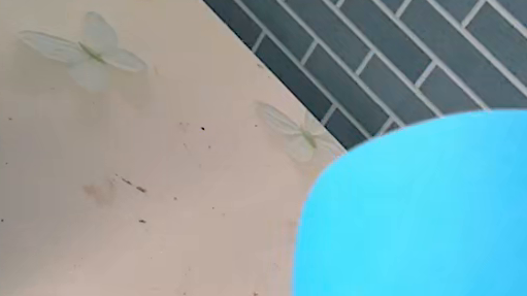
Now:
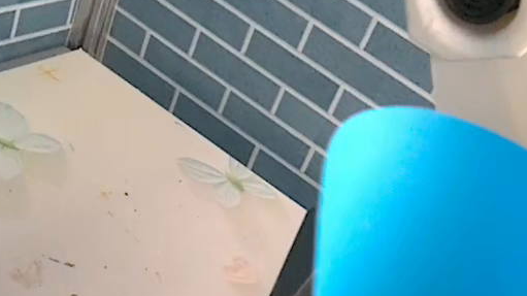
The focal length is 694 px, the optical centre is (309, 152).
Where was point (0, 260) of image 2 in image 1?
[76, 170]
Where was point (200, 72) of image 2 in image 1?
[290, 18]
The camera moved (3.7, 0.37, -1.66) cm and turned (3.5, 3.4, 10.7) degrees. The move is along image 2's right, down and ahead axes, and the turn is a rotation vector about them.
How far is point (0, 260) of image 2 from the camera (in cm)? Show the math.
In image 1: (76, 170)
Lens distortion: small, but non-square pixels can throw off triangulation
Estimated depth ≈ 54.1 cm
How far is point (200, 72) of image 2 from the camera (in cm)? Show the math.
In image 1: (290, 18)
Lens distortion: small, but non-square pixels can throw off triangulation
Estimated depth ≈ 82.8 cm
